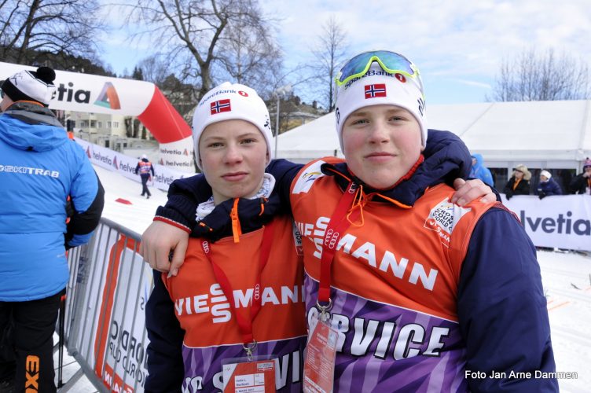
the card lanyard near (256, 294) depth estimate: 125 cm
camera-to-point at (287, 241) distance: 132 cm
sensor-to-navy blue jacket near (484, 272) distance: 99 cm
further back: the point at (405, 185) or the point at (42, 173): The point at (42, 173)
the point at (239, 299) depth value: 125 cm
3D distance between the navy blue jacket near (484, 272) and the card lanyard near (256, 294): 53 cm
